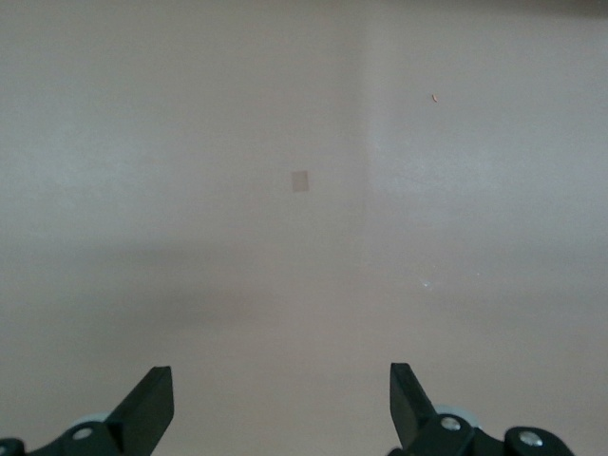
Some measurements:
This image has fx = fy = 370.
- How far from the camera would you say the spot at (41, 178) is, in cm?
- 53.0 centimetres or so.
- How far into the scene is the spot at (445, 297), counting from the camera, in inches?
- Roughly 22.1 inches.
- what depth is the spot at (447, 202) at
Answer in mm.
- Close to 548 millimetres.
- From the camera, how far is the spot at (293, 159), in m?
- Estimated at 0.537 metres.
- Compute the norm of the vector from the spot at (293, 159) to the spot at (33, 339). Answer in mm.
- Close to 475 millimetres.
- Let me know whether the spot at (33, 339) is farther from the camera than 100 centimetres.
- No.
